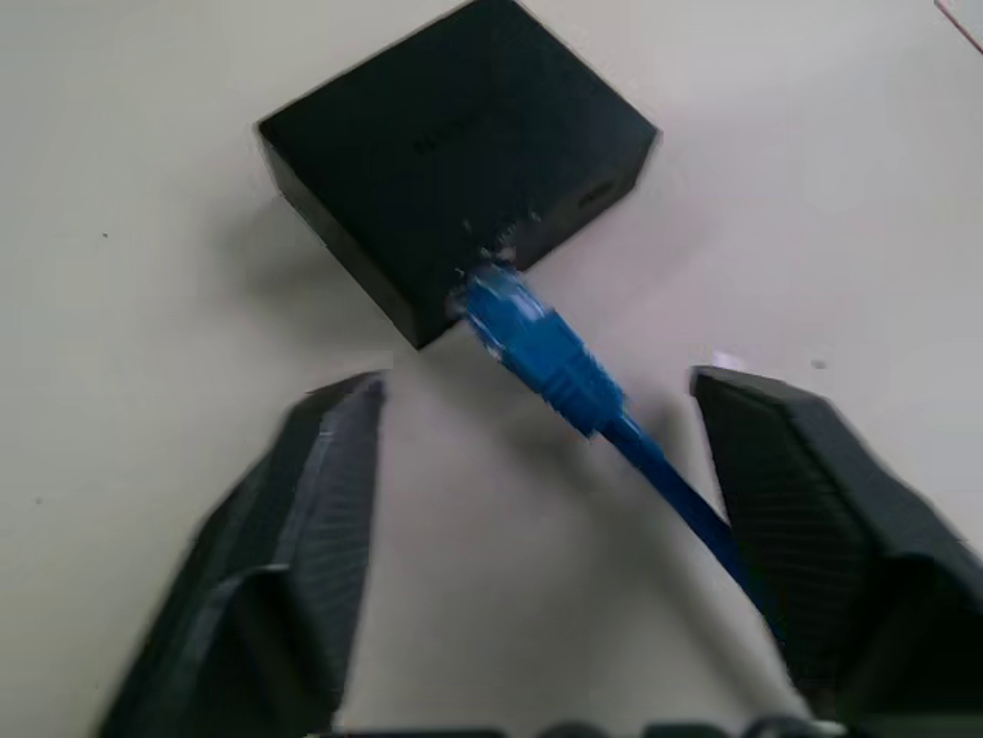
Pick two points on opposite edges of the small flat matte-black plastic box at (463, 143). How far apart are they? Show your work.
True size ≈ 5.9 cm
Opposite edges: (327, 247), (578, 57)
Size in pixels = √((578 - 327)² + (247 - 57)²) = 315 px
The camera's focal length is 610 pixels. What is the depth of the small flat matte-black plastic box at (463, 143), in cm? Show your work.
Distance from the camera = focal length × true size / size in pixels = 610 × 5.9 / 315 = 11.4 cm
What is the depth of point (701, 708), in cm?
9.2
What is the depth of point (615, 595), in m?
0.097
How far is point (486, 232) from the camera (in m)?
0.101
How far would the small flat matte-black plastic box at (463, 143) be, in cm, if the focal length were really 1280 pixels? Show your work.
Distance from the camera = focal length × true size / size in pixels = 1280 × 5.9 / 315 = 24.0 cm
